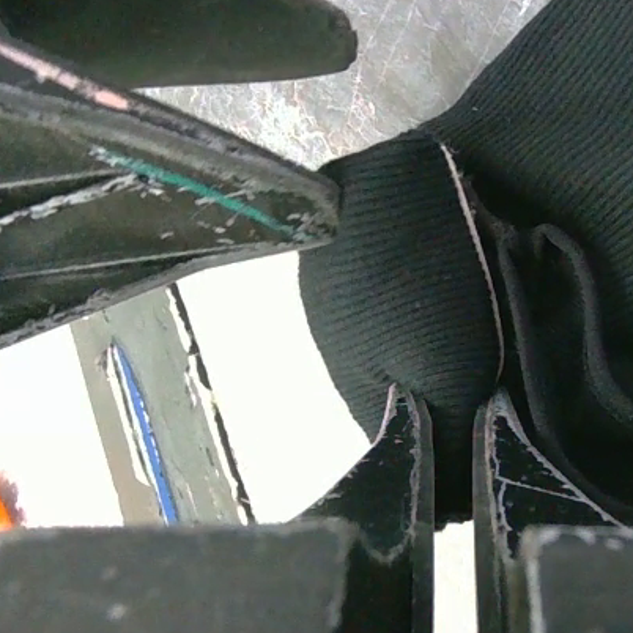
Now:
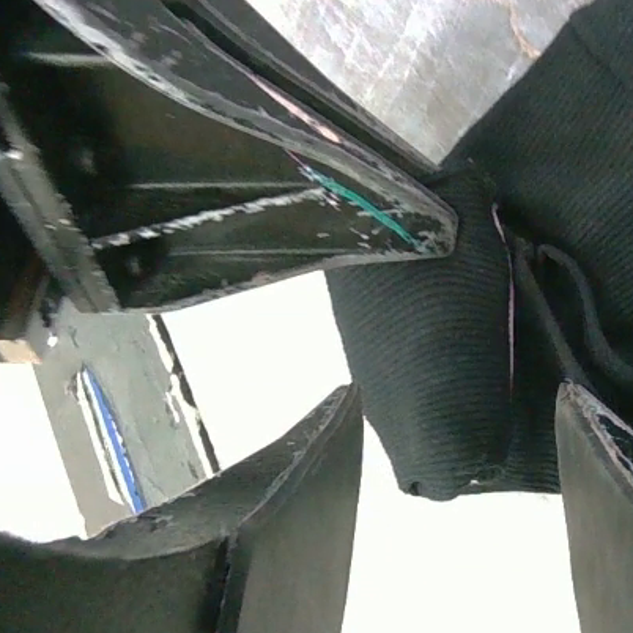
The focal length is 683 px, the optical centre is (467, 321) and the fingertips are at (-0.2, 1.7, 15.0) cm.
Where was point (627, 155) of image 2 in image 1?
out of view
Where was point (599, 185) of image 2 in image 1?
[623, 156]
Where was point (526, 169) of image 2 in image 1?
[532, 130]
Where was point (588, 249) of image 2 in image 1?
[607, 235]
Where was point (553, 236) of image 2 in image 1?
[561, 216]
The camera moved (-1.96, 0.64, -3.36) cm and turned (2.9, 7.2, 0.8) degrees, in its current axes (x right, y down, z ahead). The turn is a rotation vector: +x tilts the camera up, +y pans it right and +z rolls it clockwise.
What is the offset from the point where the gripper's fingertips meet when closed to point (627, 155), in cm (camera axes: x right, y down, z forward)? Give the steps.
Match in image 1: out of view, so can't triangulate
Estimated depth ≈ 15.5 cm
Right of the camera = (x - centre x) * depth / focal length = (627 - 467) * 15.5 / 683 = 3.6 cm
Down from the camera = (y - centre y) * depth / focal length = (155 - 321) * 15.5 / 683 = -3.8 cm
From the fingertips = (right, down, depth) - fingertips = (3.6, -3.8, 15.5) - (-0.2, 1.7, 15.0) = (3.8, -5.5, 0.5) cm
Would the fingertips close on that exact spot? no
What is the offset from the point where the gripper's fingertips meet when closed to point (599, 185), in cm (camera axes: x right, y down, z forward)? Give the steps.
Match in image 1: (623, 156)
Lens distortion: small
Without the rotation = (623, 156) rotated by (-2.9, -7.2, -0.8) degrees = (532, 194)
Parallax in x = 532 - 599 = -67 px
Pixels from centre = 532 - 467 = 65 px
Depth = (focal length * move right - pixels from centre * move ahead) / parallax = (683 * (-1.96) - 65 * (-3.36)) / (-67) = (-1338.68 - (-218.4)) / (-67) = -1120.28 / (-67) = 16.7 cm
Right of the camera = (x - centre x) * depth / focal length = (599 - 467) * 16.7 / 683 = 3.2 cm
Down from the camera = (y - centre y) * depth / focal length = (185 - 321) * 16.7 / 683 = -3.3 cm
From the fingertips = (right, down, depth) - fingertips = (3.2, -3.3, 16.7) - (-0.2, 1.7, 15.0) = (3.4, -5.0, 1.7) cm
Would the fingertips close on that exact spot? no
